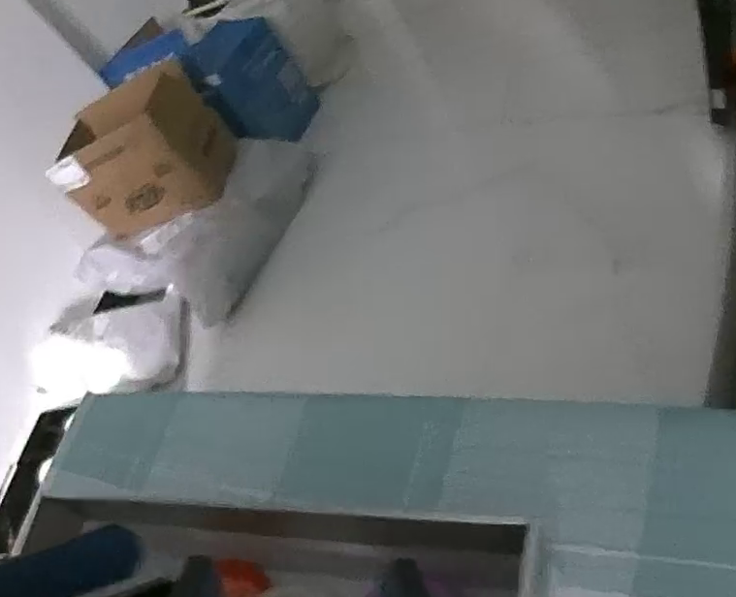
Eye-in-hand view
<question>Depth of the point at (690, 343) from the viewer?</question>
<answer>Approx. 25.0 inches.</answer>
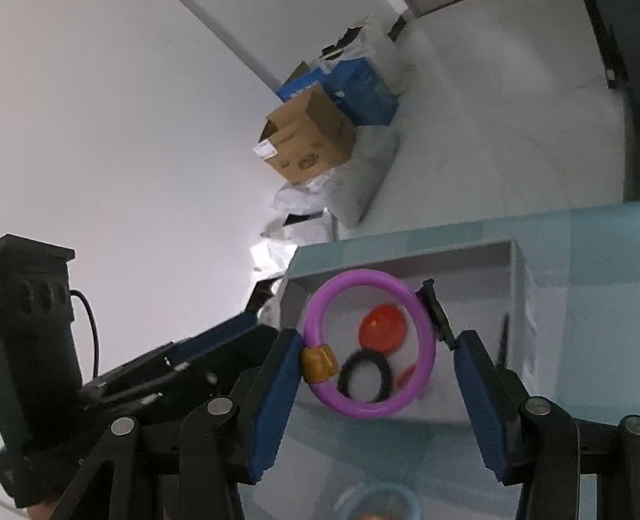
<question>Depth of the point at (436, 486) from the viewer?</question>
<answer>Approx. 6.8 inches.</answer>
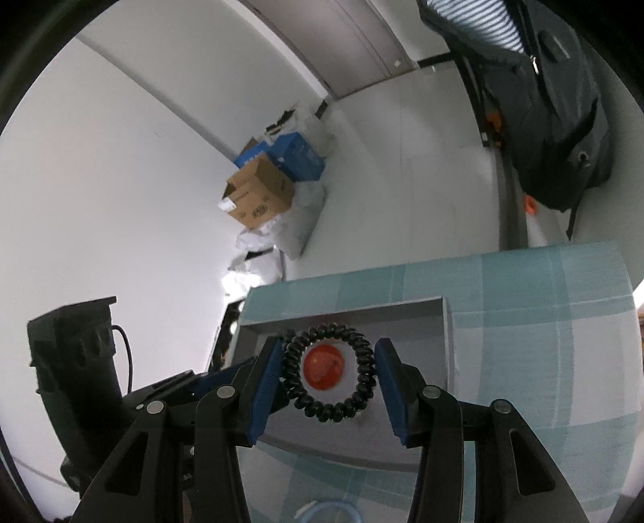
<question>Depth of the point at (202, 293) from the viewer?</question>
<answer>Approx. 39.0 inches.</answer>
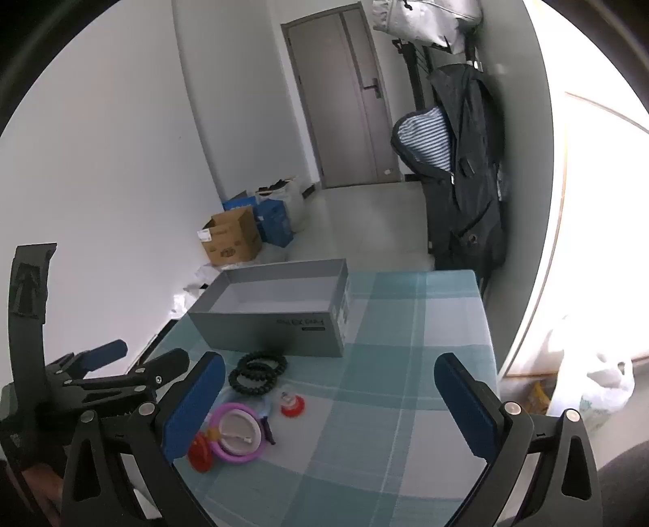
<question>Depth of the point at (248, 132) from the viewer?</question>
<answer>Approx. 59.5 inches.</answer>
